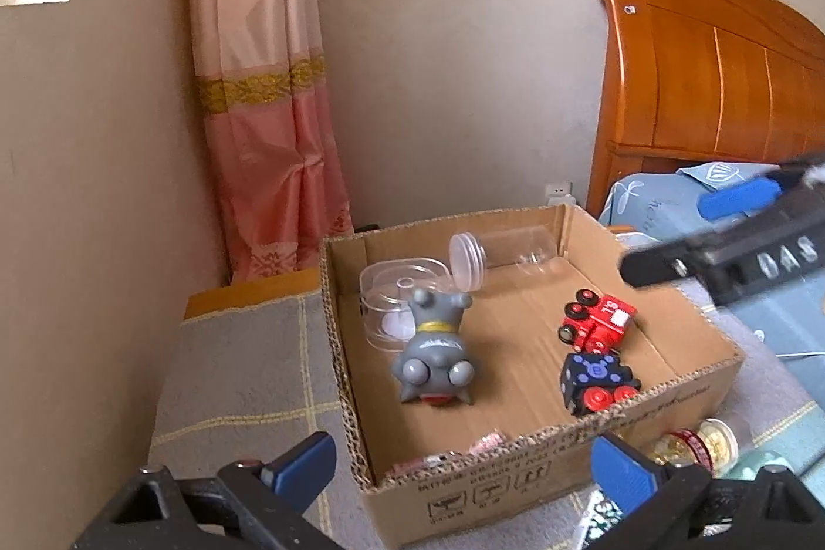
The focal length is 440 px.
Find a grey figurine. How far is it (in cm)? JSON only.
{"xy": [435, 370], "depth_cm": 27.1}
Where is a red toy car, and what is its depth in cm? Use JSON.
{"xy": [594, 325], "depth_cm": 32.3}
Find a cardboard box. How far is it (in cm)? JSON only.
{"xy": [692, 357], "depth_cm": 29.6}
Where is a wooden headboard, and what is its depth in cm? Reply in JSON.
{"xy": [715, 71], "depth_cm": 90.7}
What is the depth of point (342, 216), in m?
0.866
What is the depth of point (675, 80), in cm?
89.2
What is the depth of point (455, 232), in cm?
39.7
